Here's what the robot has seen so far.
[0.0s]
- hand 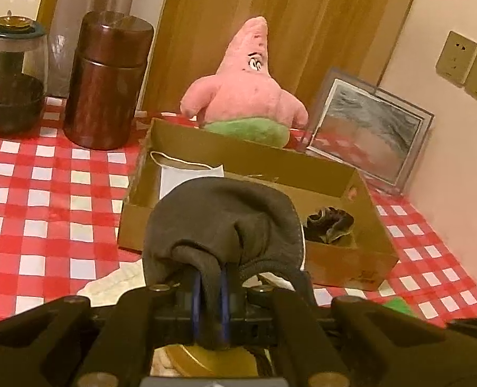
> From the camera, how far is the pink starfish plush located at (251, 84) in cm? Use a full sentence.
The distance from the camera to the pink starfish plush located at (251, 84) comes out to 60.9 centimeters.
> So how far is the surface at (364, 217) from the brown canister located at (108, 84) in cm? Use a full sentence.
The actual distance between the surface at (364, 217) and the brown canister located at (108, 84) is close to 41.5 centimeters.
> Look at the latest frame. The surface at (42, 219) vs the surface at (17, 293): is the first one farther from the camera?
Yes.
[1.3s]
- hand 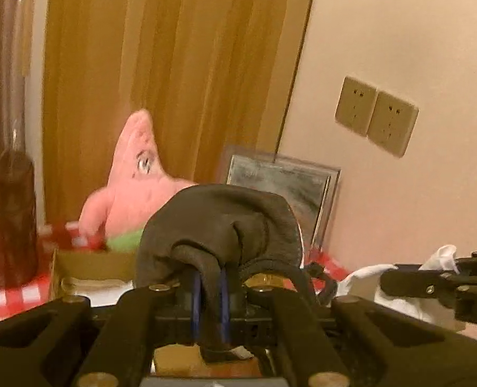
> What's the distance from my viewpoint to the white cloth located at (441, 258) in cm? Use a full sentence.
The depth of the white cloth located at (441, 258) is 23.2 centimeters.
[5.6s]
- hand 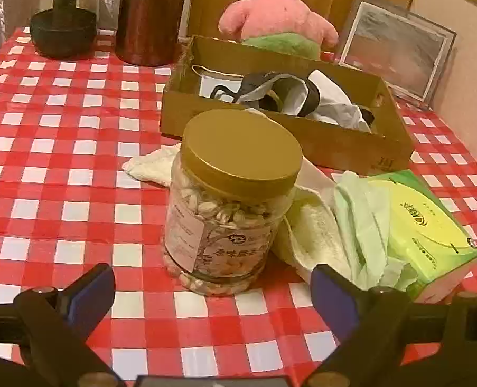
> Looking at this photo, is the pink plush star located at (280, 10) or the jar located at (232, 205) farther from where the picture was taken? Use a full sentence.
Between the pink plush star located at (280, 10) and the jar located at (232, 205), the more distant from the lens is the pink plush star.
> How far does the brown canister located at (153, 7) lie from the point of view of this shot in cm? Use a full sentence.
Looking through the camera, the brown canister located at (153, 7) is about 57.5 centimeters away.
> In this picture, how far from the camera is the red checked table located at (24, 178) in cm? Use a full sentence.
Looking through the camera, the red checked table located at (24, 178) is about 38.9 centimeters away.
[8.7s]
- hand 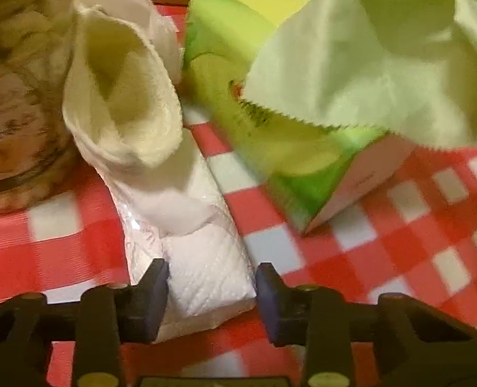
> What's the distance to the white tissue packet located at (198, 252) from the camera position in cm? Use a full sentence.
The white tissue packet located at (198, 252) appears at a camera distance of 15.6 centimeters.
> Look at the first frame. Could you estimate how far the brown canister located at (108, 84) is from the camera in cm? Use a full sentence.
From the lens, the brown canister located at (108, 84) is about 51.5 centimeters away.
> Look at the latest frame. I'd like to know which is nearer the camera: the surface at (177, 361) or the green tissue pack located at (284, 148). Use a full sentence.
Comparing the surface at (177, 361) with the green tissue pack located at (284, 148), the nearer to the camera is the surface at (177, 361).
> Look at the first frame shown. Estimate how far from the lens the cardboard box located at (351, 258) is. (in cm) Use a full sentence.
Measured from the camera, the cardboard box located at (351, 258) is 44.8 centimeters away.
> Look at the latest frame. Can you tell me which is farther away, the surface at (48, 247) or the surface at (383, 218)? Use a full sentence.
In terms of distance to the camera, between the surface at (48, 247) and the surface at (383, 218) the larger belongs to the surface at (383, 218).
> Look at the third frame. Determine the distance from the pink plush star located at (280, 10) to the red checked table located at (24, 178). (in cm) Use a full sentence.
The 3D distance between the pink plush star located at (280, 10) and the red checked table located at (24, 178) comes to 49.5 centimeters.
